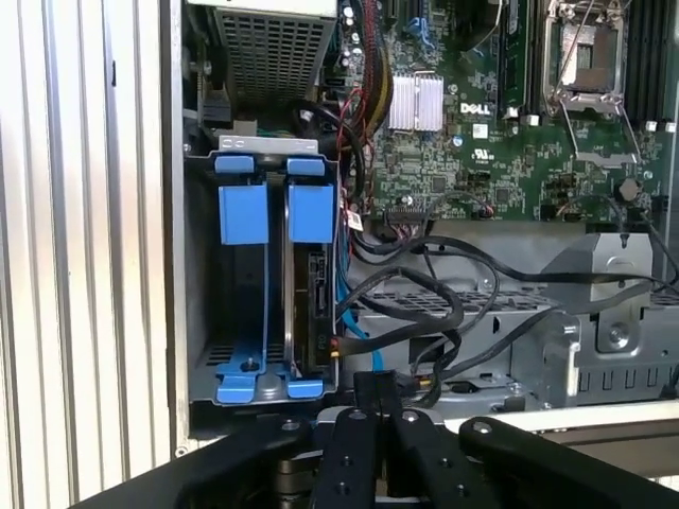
Q1. Which one is closer up, the spot at pixel <353, 167> or the perforated grey cage seen at <271, 54>?
A1. the perforated grey cage seen at <271, 54>

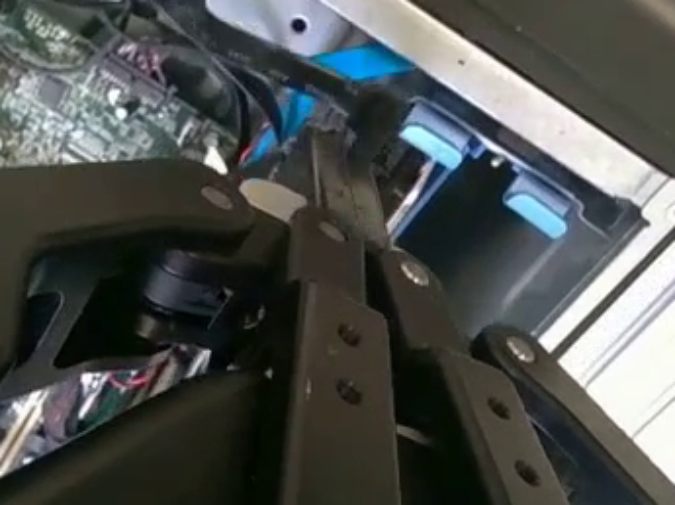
Q2. Which one is closer up, the spot at pixel <235, 408> or the spot at pixel <337, 288>?
A2. the spot at pixel <235, 408>

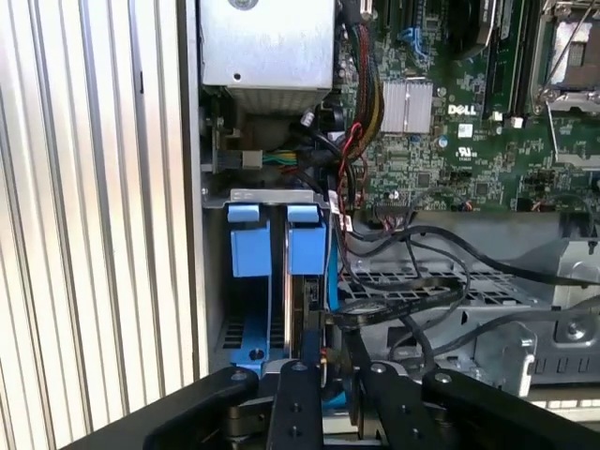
Q3. Which one is closer up, the spot at pixel <34, 313> or the spot at pixel <443, 316>?
A3. the spot at pixel <443, 316>

